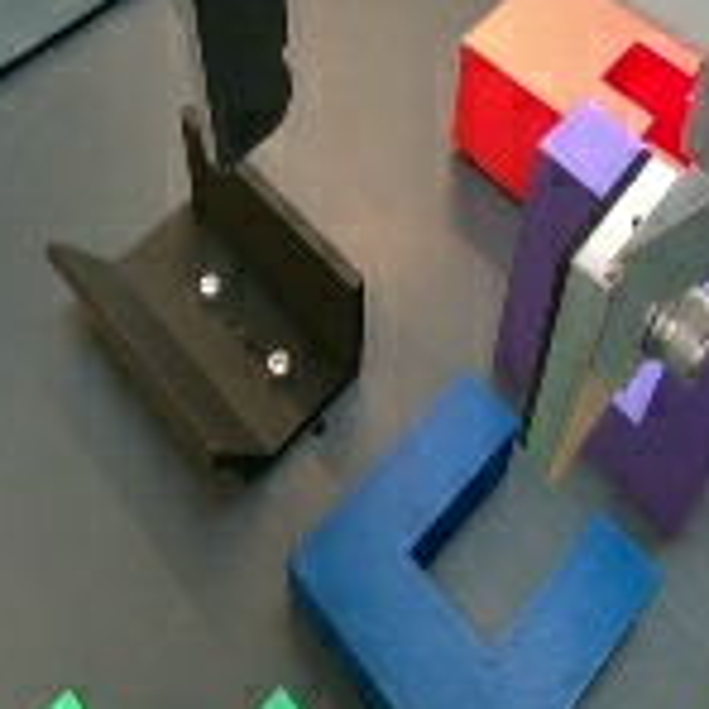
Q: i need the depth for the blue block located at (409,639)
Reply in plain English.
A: About 26.3 cm.
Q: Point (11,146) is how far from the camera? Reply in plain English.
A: Roughly 42.5 cm.
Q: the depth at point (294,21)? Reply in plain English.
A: Somewhere near 47.9 cm.
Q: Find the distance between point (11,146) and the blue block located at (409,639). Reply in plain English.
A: That's roughly 31.5 cm.
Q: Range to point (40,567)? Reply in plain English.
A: Around 30.7 cm.
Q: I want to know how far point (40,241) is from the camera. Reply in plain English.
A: I'd say 39.1 cm.
